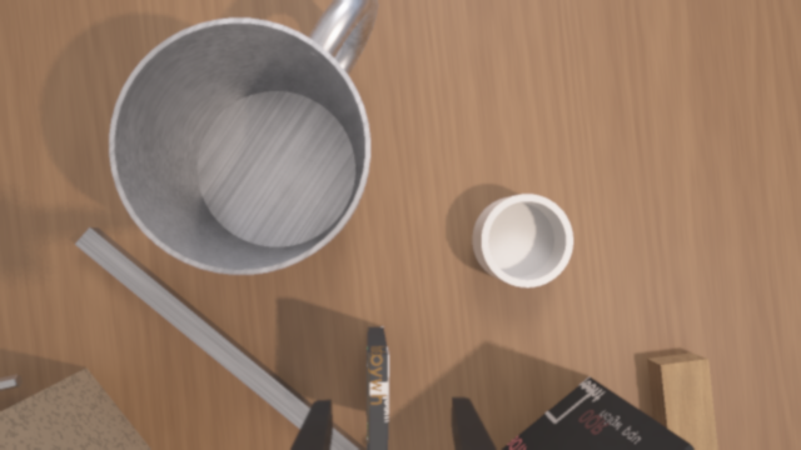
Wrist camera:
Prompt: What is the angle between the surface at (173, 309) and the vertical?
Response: Around 90 deg

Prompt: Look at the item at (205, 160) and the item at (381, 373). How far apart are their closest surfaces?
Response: Around 0.036 metres

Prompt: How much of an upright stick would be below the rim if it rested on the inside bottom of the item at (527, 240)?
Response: Around 0.013 metres

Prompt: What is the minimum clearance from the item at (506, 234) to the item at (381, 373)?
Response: Around 0.046 metres

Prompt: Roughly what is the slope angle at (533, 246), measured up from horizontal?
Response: Around 0 deg

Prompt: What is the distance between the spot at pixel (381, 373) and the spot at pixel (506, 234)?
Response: Around 0.081 metres

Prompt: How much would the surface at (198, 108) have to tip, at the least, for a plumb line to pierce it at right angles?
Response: Around 84 deg

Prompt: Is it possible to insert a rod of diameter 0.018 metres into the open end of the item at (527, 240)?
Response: Yep

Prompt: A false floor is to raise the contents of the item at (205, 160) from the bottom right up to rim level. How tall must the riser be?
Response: Around 0.063 metres

